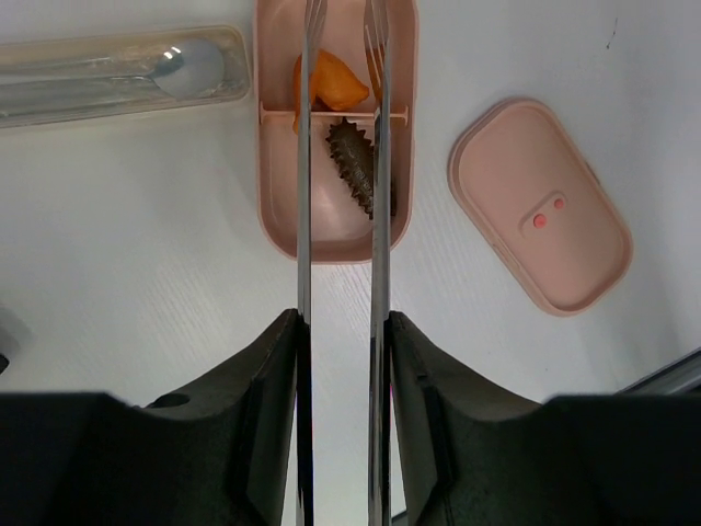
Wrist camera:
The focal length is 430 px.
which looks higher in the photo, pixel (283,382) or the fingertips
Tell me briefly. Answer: In the photo, the fingertips appear higher than pixel (283,382).
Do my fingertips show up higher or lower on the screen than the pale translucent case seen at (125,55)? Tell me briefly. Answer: In the picture, the fingertips appear lower than the pale translucent case seen at (125,55).
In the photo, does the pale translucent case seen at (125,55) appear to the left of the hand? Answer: yes
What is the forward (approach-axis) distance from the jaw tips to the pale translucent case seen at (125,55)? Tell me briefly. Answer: That'd be 19.2 cm.
